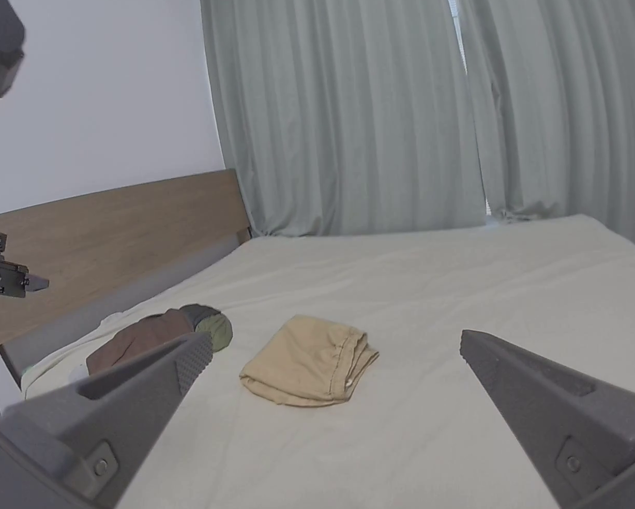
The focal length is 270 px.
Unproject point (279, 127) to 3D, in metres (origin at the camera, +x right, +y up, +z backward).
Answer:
(-0.232, 0.734, -1.446)

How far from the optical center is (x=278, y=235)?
5.677 feet

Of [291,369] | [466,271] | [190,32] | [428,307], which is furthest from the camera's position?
[190,32]

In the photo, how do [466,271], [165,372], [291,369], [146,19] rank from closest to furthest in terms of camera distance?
[165,372]
[291,369]
[466,271]
[146,19]

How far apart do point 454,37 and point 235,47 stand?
50.52 inches

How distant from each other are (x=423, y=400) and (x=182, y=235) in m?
1.279

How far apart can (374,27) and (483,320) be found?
4.528 feet

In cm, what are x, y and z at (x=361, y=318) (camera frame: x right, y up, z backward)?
(12.1, -18.3, -75.7)

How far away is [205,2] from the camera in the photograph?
1.230 meters

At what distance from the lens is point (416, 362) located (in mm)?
550

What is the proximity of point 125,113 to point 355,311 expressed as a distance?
4.422ft

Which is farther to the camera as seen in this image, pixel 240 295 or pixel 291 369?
pixel 240 295

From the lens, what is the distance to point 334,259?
1.215m

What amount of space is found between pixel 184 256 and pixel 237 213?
0.481 meters

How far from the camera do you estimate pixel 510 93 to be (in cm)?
89.7

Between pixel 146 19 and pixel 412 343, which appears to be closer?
pixel 412 343

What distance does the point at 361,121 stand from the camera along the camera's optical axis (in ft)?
4.166

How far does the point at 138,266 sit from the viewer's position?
1.086 m

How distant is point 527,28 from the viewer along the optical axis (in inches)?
28.33

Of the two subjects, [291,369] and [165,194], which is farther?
[165,194]

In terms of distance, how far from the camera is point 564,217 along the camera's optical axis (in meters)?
1.032

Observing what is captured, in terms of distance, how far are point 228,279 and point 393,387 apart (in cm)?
87.4

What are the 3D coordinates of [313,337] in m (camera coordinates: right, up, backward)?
(-0.012, -0.200, -0.650)
